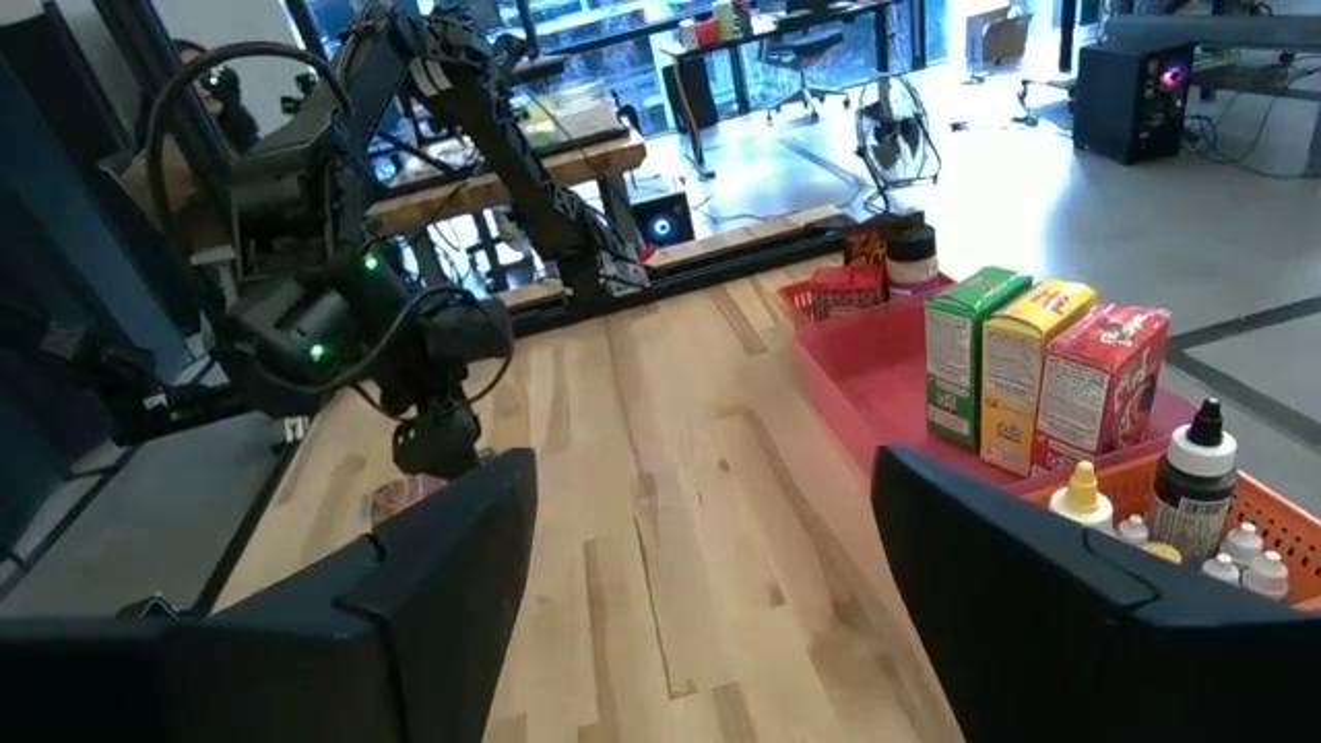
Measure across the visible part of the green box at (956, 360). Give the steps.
Real span ~ 13.4 cm
Endpoints: (933, 431), (987, 266)
Apparent span = sqrt((987 - 933)**2 + (431 - 266)**2) = 174 px
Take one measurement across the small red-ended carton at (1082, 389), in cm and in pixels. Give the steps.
Real span ~ 7.0 cm
Endpoints: (1043, 384), (1151, 399)
Apparent span = sqrt((1151 - 1043)**2 + (399 - 384)**2) = 109 px
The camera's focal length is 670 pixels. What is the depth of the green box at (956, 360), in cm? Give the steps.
Depth = focal length * real span / apparent span = 670 * 13.4 / 174 = 51.6 cm
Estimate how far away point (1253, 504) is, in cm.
36.8
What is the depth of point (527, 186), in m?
0.741
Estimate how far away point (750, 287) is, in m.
0.865
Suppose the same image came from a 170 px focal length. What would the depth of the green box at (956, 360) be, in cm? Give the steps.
Depth = focal length * real span / apparent span = 170 * 13.4 / 174 = 13.1 cm
